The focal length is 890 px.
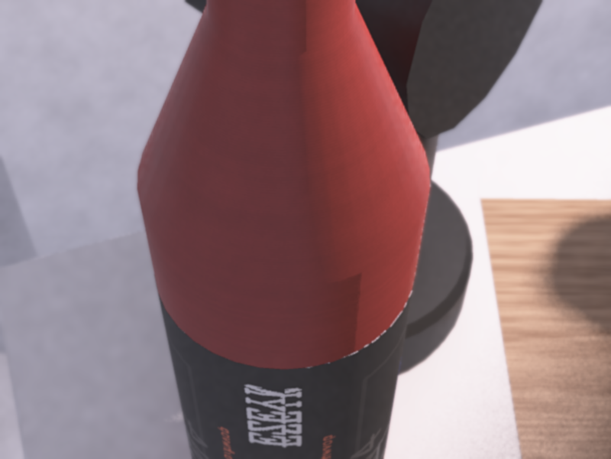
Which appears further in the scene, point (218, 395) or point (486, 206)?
point (486, 206)

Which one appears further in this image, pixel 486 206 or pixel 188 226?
pixel 486 206

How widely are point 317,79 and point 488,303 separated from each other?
0.882ft

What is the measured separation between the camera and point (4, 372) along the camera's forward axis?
1.17 metres

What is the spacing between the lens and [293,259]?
20.4cm

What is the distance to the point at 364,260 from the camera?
0.21m

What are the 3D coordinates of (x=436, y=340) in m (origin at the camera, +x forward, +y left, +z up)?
(0.402, -0.059, -0.050)

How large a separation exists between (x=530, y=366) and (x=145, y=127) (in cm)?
54.5

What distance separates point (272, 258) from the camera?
0.20 meters

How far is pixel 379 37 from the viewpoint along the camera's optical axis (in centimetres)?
25.5

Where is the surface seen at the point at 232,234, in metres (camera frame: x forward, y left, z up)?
(0.203, 0.017, -0.001)

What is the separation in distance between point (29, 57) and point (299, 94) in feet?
2.06

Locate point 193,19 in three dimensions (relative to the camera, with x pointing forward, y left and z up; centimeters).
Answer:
(78.8, 9.9, 18.6)

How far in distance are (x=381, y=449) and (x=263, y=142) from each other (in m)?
0.16

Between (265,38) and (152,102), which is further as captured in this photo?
(152,102)

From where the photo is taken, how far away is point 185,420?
0.30m

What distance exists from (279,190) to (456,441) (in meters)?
0.23

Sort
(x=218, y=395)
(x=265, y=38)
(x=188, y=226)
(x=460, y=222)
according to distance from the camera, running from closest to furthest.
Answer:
(x=265, y=38), (x=188, y=226), (x=218, y=395), (x=460, y=222)

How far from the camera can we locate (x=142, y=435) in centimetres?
38.6

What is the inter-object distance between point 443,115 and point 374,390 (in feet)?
0.30

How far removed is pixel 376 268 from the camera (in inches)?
8.41

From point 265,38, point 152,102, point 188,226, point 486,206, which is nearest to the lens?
point 265,38

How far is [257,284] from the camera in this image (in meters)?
0.21
